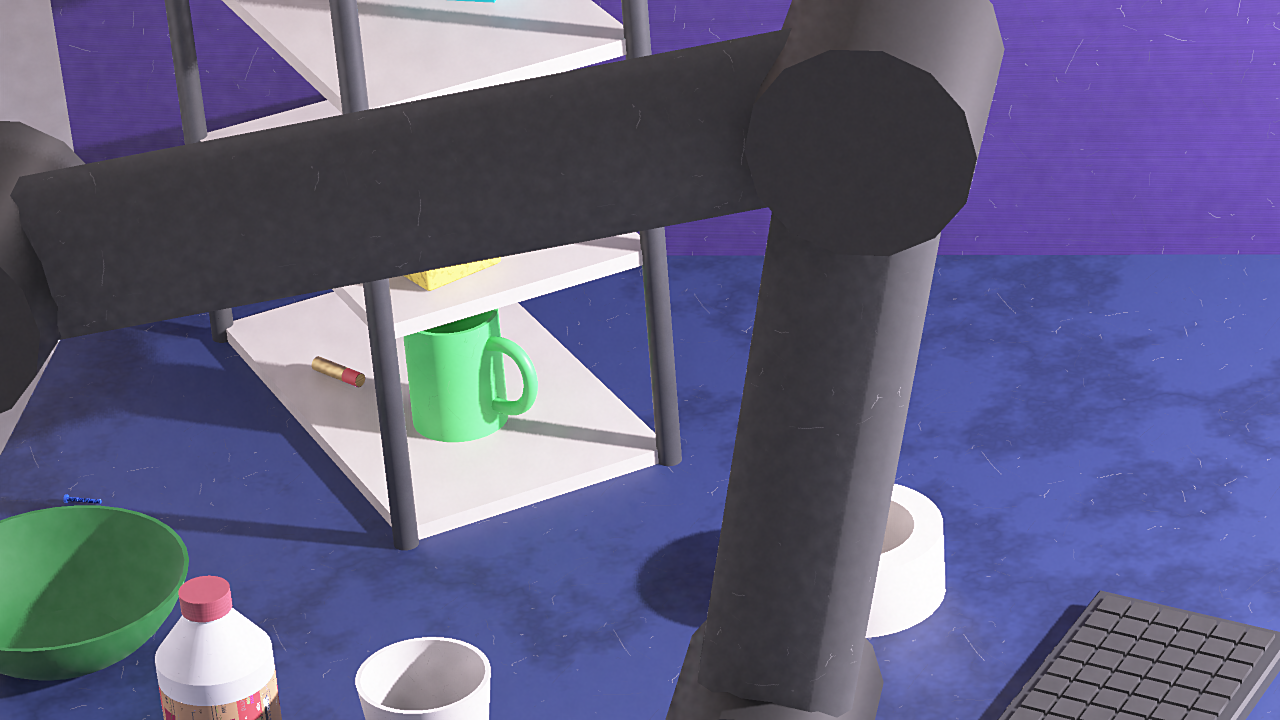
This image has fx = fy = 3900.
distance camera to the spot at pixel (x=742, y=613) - 1.94 m
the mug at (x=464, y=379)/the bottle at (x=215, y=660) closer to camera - the bottle
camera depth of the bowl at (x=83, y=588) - 2.54 m
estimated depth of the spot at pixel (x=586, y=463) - 2.63 m
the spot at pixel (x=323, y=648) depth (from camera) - 2.48 m
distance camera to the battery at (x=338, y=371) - 2.75 m
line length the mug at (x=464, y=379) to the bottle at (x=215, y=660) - 0.43 m
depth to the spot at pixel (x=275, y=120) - 2.78 m
